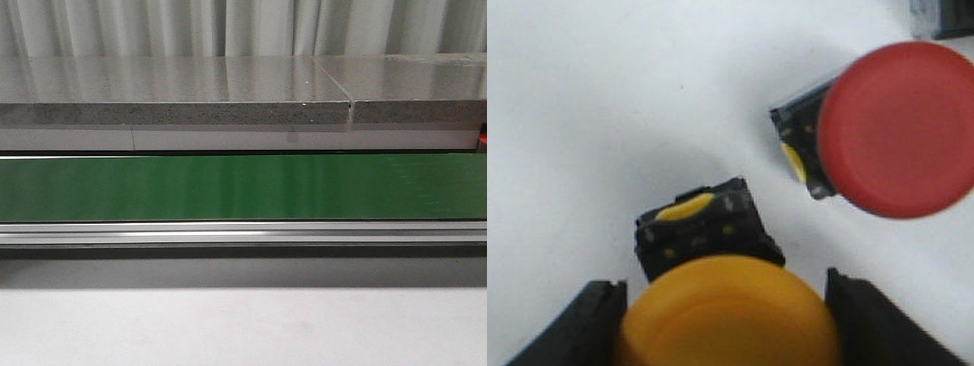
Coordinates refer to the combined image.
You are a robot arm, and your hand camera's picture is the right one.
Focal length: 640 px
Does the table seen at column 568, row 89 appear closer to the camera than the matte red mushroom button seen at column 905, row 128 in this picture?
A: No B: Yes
A
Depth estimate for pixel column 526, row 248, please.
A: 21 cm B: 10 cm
A
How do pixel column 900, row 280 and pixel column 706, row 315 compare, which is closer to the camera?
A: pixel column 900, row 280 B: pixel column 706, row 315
B
